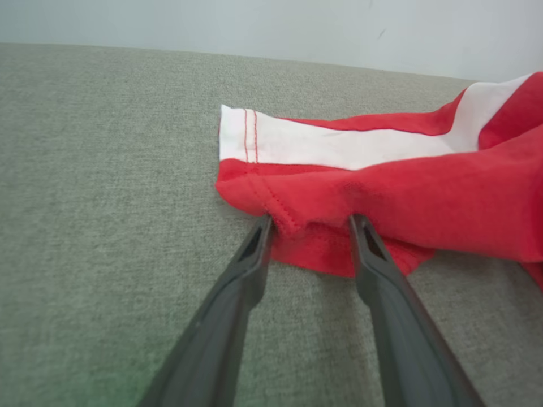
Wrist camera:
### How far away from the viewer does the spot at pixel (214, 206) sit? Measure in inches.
about 4.9 inches

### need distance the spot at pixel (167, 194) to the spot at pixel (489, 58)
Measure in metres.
about 0.618 metres

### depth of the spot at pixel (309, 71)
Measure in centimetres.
about 25.1 centimetres

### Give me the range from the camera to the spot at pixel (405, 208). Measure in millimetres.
about 103 millimetres

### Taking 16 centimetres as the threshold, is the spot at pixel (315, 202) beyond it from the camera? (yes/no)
no

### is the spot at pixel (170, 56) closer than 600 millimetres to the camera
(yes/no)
yes

